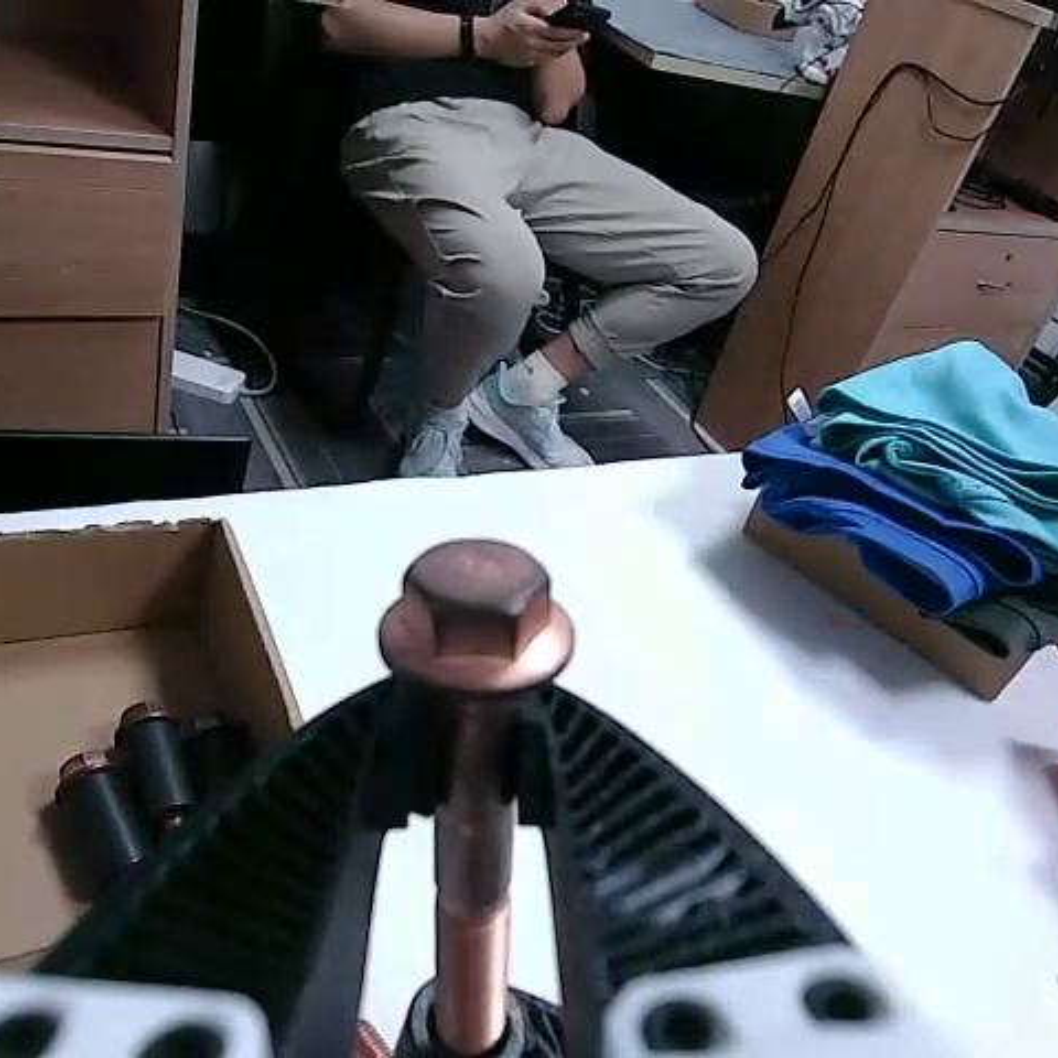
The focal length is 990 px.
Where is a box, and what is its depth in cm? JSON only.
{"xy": [827, 560], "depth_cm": 51.5}
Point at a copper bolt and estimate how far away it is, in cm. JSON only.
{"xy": [479, 633], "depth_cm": 11.0}
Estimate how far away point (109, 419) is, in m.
1.237
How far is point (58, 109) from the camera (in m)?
1.030
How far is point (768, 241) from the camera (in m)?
1.997
